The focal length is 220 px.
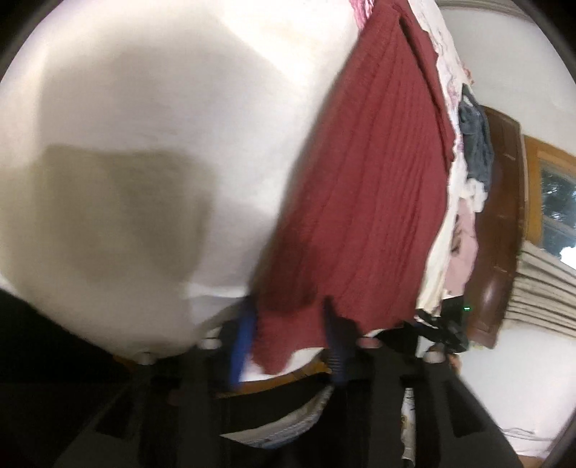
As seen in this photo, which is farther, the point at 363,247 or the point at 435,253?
the point at 435,253

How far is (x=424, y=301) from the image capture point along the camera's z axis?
0.642m

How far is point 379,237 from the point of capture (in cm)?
17.9

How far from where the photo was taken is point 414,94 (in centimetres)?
17.4

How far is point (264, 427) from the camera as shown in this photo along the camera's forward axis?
23.9 cm

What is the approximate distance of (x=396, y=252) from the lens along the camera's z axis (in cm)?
22.8

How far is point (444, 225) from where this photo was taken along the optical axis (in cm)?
52.8

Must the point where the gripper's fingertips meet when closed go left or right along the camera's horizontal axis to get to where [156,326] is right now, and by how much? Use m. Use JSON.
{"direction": "left", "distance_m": 0.047}

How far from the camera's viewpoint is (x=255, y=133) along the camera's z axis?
67mm

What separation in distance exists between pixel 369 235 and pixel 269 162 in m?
0.112

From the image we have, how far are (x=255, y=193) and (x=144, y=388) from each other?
7.8 cm

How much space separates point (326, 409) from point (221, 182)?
16.38 inches

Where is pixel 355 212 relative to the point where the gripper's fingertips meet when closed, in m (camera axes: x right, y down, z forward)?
(0.043, -0.055, 0.006)

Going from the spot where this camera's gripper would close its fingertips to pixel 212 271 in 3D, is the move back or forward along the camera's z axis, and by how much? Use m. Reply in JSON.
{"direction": "back", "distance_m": 0.055}

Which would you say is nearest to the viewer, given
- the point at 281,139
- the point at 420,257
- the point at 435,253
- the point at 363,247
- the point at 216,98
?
the point at 216,98

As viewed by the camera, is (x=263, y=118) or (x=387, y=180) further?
(x=387, y=180)

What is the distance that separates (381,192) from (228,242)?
0.437ft

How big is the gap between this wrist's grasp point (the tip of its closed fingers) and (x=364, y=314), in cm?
11.5

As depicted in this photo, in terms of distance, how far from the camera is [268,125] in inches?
2.72

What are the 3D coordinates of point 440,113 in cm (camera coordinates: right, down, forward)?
(26.8, -23.2, 26.8)

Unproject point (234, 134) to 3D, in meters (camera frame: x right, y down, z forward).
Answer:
(-0.017, -0.035, 0.062)

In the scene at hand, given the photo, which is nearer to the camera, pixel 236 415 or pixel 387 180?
pixel 387 180

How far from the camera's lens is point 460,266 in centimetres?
75.2

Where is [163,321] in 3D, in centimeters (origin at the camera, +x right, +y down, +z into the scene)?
(-4.5, 2.8, 6.7)

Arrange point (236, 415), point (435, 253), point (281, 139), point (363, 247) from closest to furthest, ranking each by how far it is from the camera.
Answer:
1. point (281, 139)
2. point (363, 247)
3. point (236, 415)
4. point (435, 253)

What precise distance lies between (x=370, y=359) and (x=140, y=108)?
10.6cm

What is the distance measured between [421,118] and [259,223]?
0.258 m
